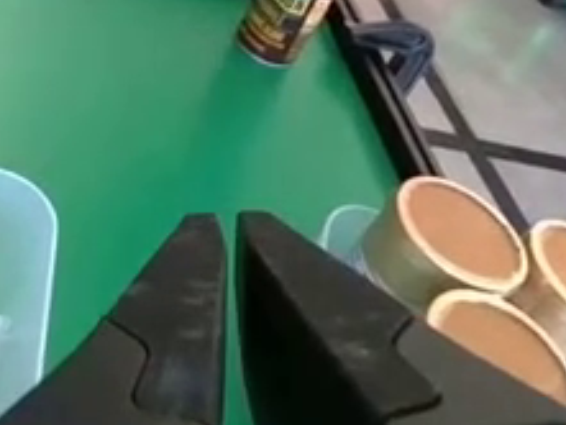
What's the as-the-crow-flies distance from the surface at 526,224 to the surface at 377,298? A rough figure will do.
Around 2238 millimeters

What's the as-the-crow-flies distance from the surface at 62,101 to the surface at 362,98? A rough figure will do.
Around 238 millimeters

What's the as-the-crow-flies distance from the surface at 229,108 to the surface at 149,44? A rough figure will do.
Around 72 millimeters

